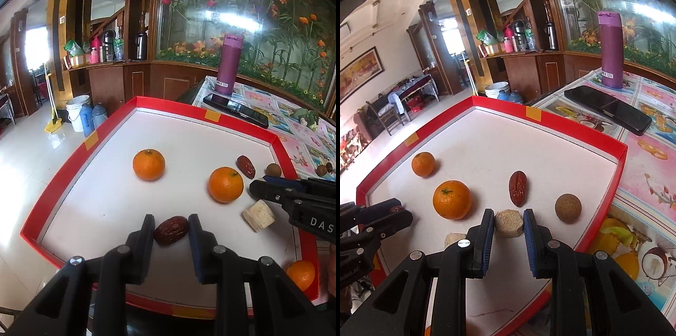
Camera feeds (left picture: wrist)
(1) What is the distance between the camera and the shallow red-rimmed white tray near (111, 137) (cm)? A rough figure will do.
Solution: It's 21 centimetres away.
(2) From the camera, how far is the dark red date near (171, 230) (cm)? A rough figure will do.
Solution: The camera is 11 centimetres from the dark red date near (171, 230).
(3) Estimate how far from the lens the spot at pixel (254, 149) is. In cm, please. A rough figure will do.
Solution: Its depth is about 23 centimetres.
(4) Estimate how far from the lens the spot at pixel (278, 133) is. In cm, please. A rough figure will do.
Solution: It's roughly 31 centimetres from the lens.
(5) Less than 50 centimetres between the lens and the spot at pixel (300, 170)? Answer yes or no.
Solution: Yes.
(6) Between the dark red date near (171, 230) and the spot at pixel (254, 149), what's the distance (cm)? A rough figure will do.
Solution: Around 20 centimetres, point to point.
